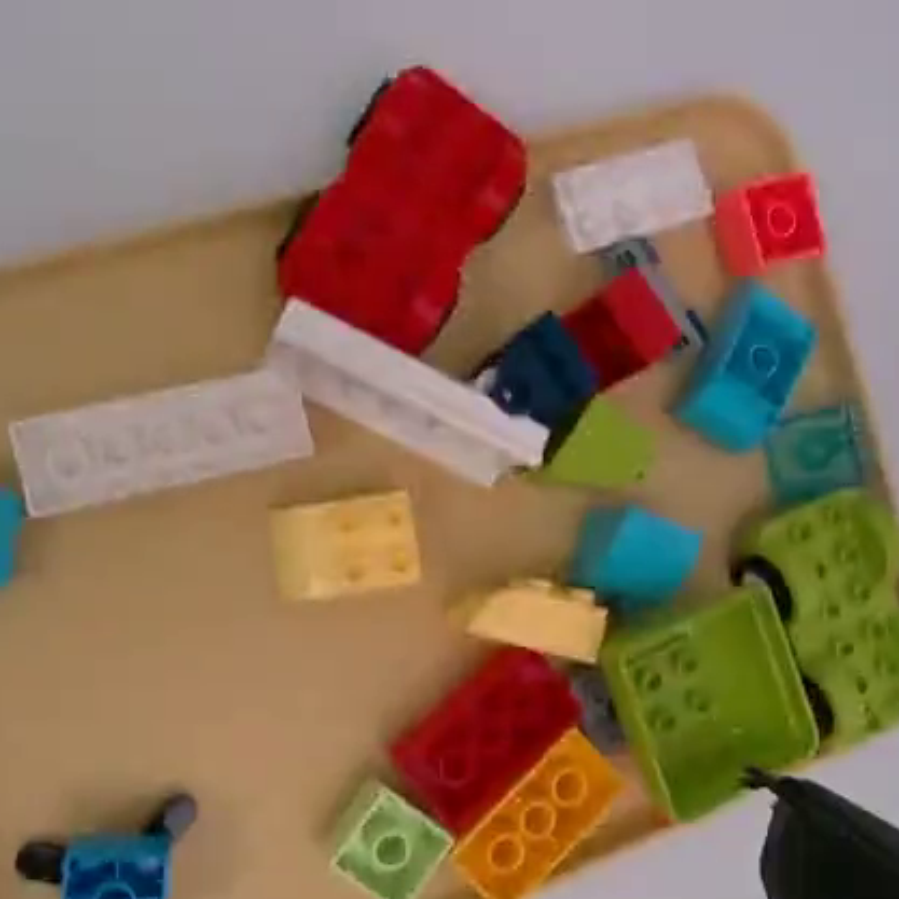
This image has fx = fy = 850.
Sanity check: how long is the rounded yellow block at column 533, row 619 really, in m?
Around 0.047 metres, longest side.
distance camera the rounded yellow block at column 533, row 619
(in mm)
Roughly 287 millimetres from the viewpoint.
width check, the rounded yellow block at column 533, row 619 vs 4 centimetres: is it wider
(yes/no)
No.
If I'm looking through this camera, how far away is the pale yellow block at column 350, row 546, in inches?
Estimated at 11.3 inches.
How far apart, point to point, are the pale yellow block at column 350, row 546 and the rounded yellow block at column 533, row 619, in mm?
Around 67 millimetres, point to point.
